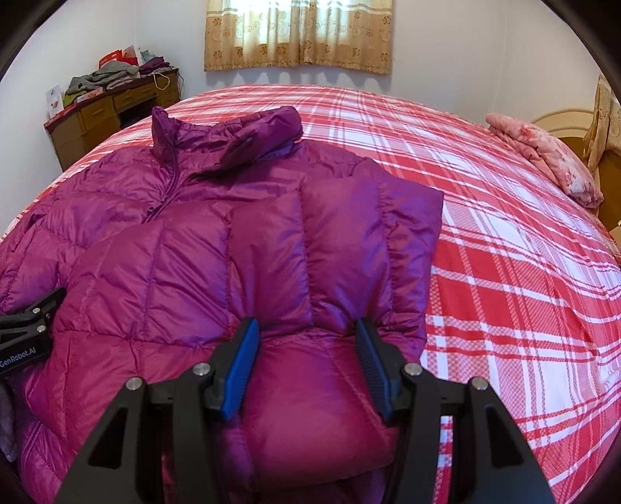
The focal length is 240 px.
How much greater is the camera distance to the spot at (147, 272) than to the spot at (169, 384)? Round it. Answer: 0.05 m.
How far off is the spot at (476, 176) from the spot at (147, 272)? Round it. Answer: It comes to 0.42 m.
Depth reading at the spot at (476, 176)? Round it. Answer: Somewhere near 0.28 m.
